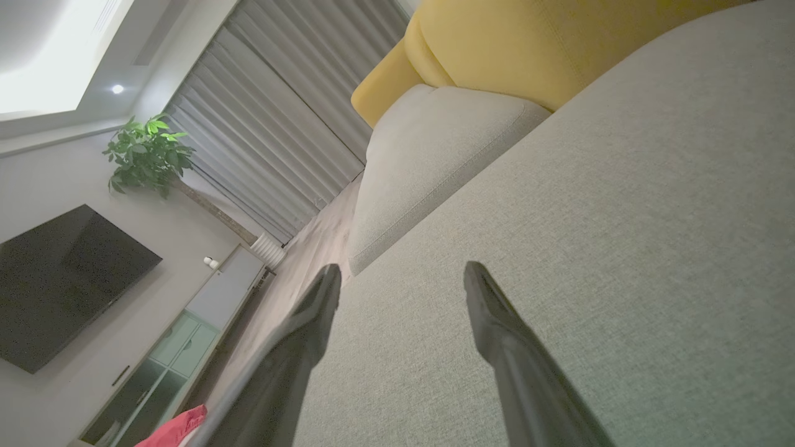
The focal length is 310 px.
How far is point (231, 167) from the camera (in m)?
3.810
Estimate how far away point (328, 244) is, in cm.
249.4
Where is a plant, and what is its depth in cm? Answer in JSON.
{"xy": [146, 153], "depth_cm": 292.6}
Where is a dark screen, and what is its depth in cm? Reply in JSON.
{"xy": [58, 282], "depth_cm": 199.4}
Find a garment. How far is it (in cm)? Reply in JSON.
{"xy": [177, 428], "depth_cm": 45.6}
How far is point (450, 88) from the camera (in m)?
1.228
